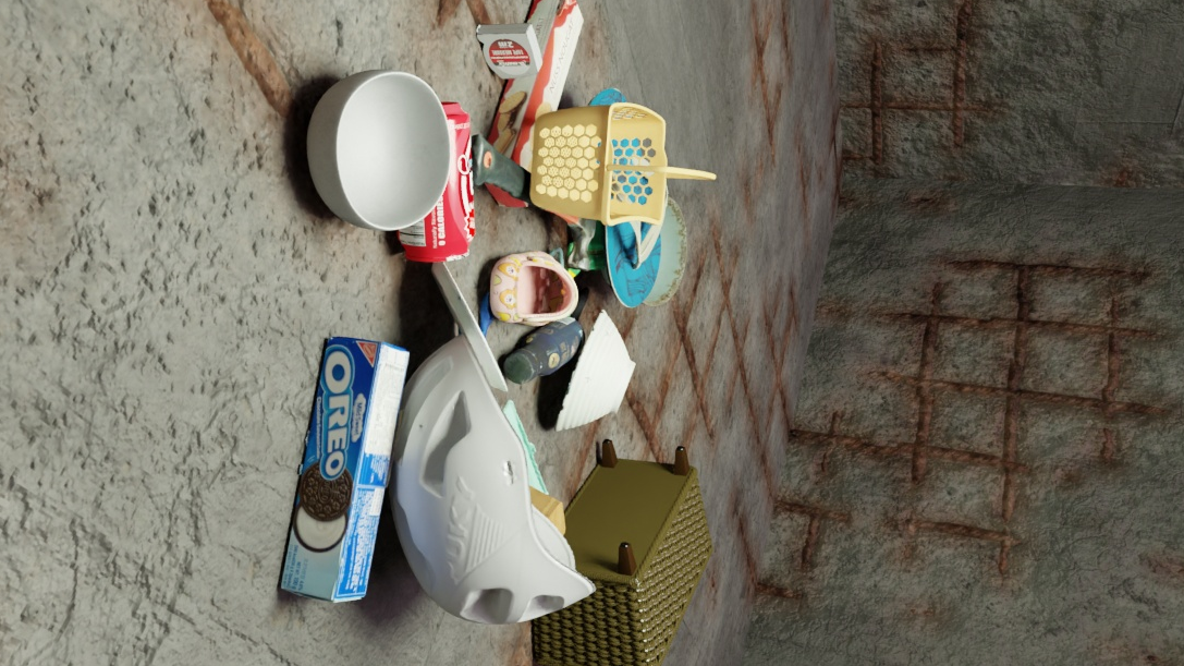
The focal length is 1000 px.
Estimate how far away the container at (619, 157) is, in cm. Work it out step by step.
Edge pixels: (530, 181), (716, 176)
True size ≈ 20.4 cm
Size in the image = √((716 − 530)² + (181 − 176)²) = 186 px
Distance from the camera = focal length × true size ÷ size in the image = 1000 × 20.4 ÷ 186 = 109.7 cm
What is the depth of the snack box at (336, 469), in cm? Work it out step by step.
Edge pixels: (370, 340), (320, 599)
True size ≈ 23.3 cm
Size in the image = √((370 − 320)² + (599 − 340)²) = 264 px
Distance from the camera = focal length × true size ÷ size in the image = 1000 × 23.3 ÷ 264 = 88.3 cm
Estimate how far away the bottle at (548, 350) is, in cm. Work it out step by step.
Edge pixels: (506, 378), (581, 326)
True size ≈ 11.5 cm
Size in the image = √((581 − 506)² + (378 − 326)²) = 91 px
Distance from the camera = focal length × true size ÷ size in the image = 1000 × 11.5 ÷ 91 = 126.4 cm
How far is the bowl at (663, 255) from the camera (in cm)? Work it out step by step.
Edge pixels: (667, 197), (667, 301)
True size ≈ 15.0 cm
Size in the image = 301 − 197 = 104 px
Distance from the camera = focal length × true size ÷ size in the image = 1000 × 15.0 ÷ 104 = 144.2 cm
